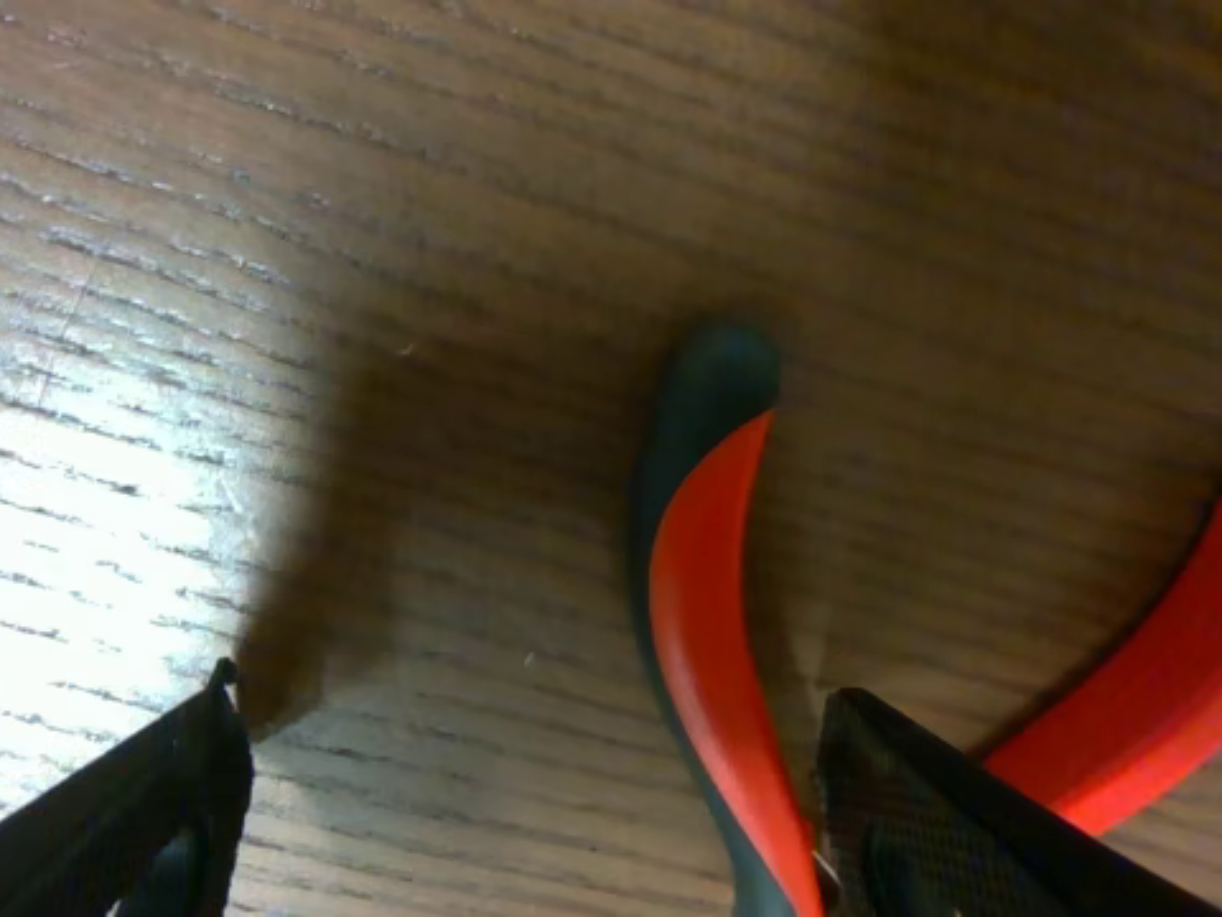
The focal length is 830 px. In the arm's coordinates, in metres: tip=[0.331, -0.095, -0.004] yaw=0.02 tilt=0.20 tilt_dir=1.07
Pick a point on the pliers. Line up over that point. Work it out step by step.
Pliers: pixel (1187, 678)
Going straight down, the gripper lands at: (518, 715)
Offset right in the image ≈ 0.081 m
Offset up in the image ≈ 0.006 m
Image right, in the arm's axes = (cos(yaw), sin(yaw)) = (cos(0.02), sin(0.02)) = (1.000, 0.020)
Image up, in the arm's axes = (-sin(yaw), cos(yaw)) = (-0.020, 1.000)
Move = offset right × image right + offset up × image up = 0.081 × (1.000, 0.020) + 0.006 × (-0.020, 1.000) = (0.081, 0.008) m
New position = tip + move = (0.331, -0.095) + (0.081, 0.008) = (0.412, -0.087) m
Distance to move = √(0.081² + 0.008²) = 0.081 m
Already lined up (within 0.02 m)? 0.081 ≥ 0.02, so no
